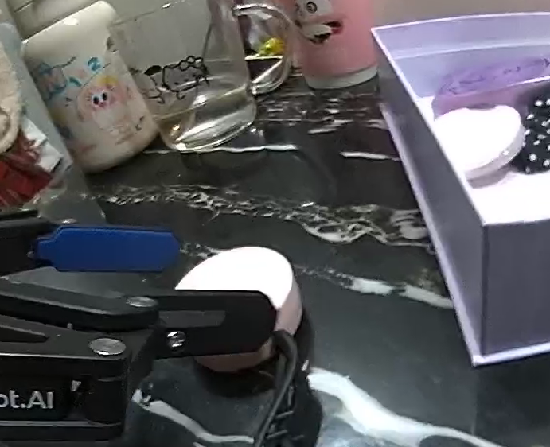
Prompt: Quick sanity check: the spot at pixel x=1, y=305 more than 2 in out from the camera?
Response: yes

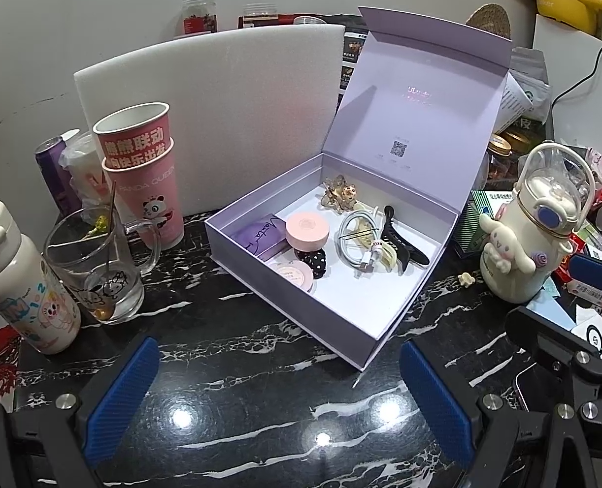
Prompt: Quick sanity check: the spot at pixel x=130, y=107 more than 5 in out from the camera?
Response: yes

